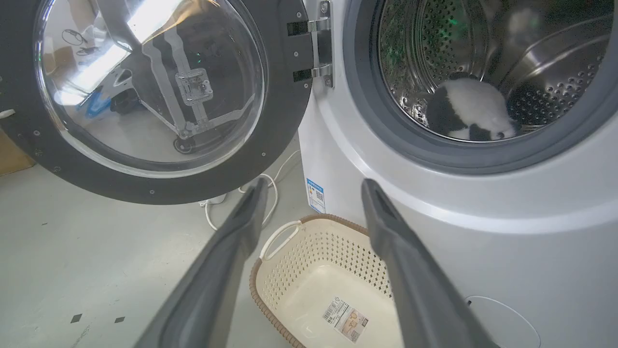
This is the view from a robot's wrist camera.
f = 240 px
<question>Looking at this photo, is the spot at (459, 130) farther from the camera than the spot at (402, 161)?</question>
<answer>yep</answer>
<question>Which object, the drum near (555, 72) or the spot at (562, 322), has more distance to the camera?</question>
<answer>drum near (555, 72)</answer>
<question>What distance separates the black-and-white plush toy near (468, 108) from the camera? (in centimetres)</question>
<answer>46.9</answer>
